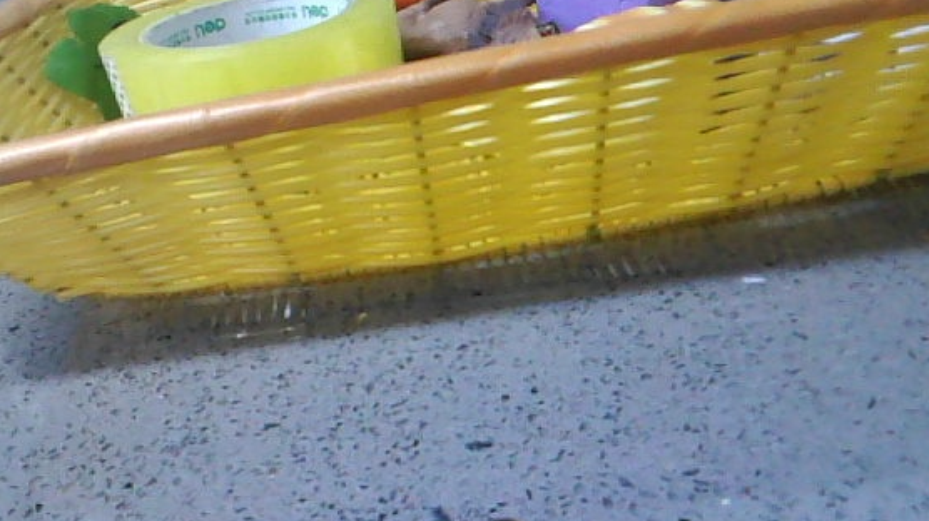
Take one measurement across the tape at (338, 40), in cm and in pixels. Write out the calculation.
Actual span ≈ 10.7 cm
Opposite edges: (105, 69), (394, 15)
Apparent span = √((394 - 105)² + (69 - 15)²) = 294 px
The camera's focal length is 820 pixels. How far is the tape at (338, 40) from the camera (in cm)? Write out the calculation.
Distance = focal length × actual span / apparent span = 820 × 10.7 / 294 = 29.8 cm
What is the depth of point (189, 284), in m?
0.250
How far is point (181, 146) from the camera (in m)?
0.192
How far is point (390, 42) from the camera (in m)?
0.310
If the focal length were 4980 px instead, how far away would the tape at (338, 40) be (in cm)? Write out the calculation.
Distance = focal length × actual span / apparent span = 4980 × 10.7 / 294 = 181.2 cm
